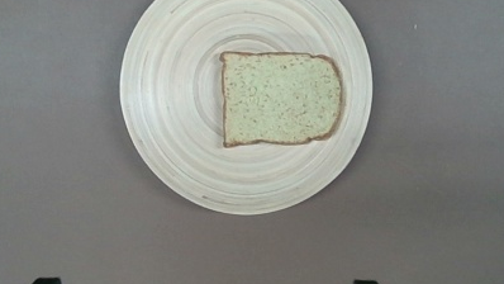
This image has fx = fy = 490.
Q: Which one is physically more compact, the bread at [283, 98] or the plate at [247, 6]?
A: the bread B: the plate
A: A
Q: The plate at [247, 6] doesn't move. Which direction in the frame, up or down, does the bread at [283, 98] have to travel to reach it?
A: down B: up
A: B
